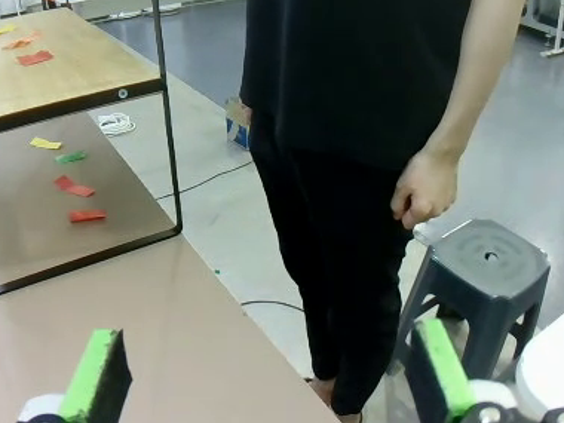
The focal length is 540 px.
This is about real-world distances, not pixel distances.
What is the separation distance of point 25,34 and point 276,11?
32.3 cm

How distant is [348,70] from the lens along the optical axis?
594 mm

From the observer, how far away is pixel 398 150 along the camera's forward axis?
62.8cm

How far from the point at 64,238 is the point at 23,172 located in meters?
0.171

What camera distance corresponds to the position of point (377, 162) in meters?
0.640

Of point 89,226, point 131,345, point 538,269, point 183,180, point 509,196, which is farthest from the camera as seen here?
point 183,180

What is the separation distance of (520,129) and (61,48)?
2.513 m

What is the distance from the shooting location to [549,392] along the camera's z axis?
349 mm

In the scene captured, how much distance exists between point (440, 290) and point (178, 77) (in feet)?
8.551

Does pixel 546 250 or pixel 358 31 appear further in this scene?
pixel 546 250

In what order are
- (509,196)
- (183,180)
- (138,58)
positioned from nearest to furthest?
(138,58) → (509,196) → (183,180)

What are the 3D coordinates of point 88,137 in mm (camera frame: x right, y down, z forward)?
(-269, -102, 703)

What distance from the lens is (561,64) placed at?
11.277 feet

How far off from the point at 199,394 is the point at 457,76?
0.414 m

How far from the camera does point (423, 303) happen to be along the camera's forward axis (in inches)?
50.42

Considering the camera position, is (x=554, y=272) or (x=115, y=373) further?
(x=554, y=272)

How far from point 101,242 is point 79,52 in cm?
19.5

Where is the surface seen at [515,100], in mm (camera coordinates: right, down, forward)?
(1366, -623, 2854)

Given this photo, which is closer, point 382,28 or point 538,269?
point 382,28

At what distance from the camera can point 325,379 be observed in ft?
3.958

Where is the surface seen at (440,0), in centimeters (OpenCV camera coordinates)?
(17.3, -22.3, 52.7)

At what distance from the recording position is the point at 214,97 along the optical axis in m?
3.025

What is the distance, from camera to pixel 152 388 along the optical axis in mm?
364
